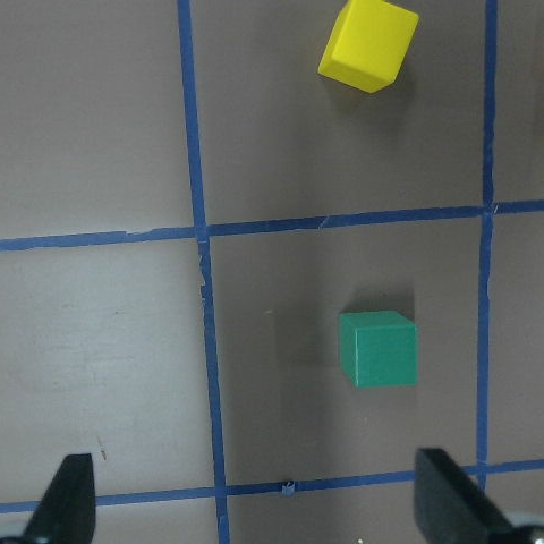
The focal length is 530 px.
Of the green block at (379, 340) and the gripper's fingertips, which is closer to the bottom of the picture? The gripper's fingertips.
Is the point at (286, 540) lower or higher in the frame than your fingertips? Lower.
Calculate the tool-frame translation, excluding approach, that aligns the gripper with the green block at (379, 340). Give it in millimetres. Right 118 millimetres, down 23 millimetres.
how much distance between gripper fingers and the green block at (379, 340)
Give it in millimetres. Around 278 millimetres.
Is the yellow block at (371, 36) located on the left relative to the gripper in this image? No.
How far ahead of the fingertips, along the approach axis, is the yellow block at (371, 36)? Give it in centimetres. Around 23.7 centimetres.
